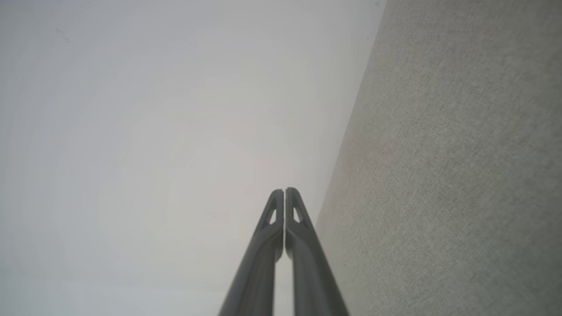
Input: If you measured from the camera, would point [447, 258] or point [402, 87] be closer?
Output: point [447, 258]
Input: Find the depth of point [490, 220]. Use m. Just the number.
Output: 0.131
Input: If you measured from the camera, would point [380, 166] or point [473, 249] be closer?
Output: point [473, 249]
